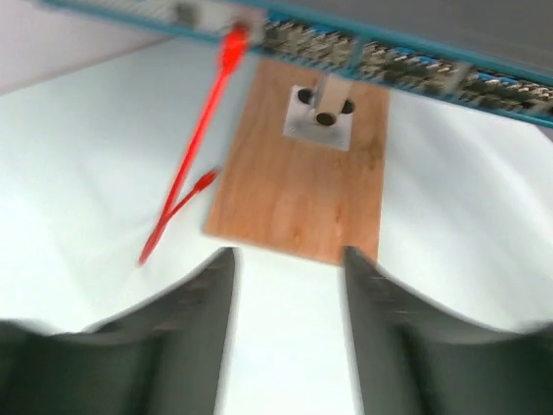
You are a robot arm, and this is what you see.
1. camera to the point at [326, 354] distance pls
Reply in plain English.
I'd estimate 44 cm.
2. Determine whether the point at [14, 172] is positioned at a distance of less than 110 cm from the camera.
Yes
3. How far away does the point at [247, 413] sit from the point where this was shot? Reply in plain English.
The camera is 40 cm from the point at [247, 413].
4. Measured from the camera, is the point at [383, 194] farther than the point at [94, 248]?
Yes
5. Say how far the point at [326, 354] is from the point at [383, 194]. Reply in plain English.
About 24 cm apart.
